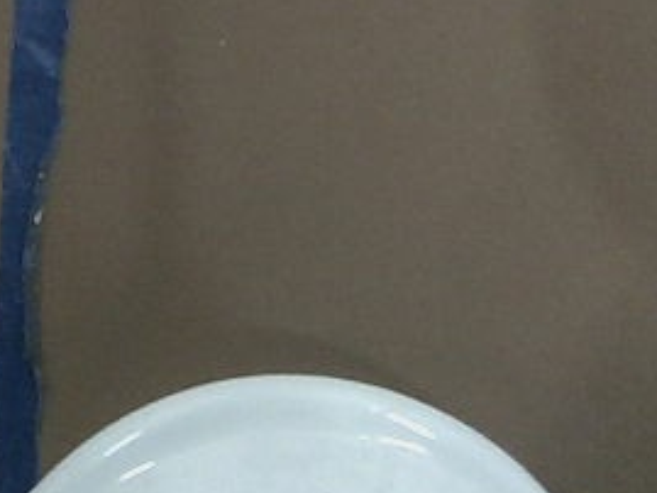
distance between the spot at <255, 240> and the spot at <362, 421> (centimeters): 3.5
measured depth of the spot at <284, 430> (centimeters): 17.7
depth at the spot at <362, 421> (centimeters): 17.8
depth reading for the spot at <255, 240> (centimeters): 19.1
